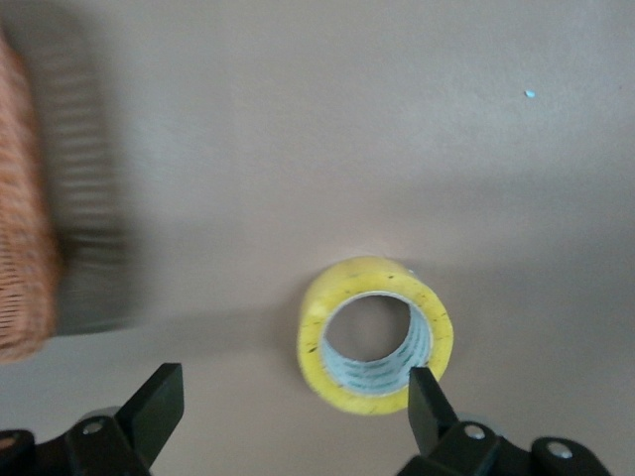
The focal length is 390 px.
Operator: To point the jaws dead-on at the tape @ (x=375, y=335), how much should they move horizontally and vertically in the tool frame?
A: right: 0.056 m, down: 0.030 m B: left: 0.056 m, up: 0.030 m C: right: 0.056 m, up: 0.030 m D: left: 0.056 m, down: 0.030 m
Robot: A
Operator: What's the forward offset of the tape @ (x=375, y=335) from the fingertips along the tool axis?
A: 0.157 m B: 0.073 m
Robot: A
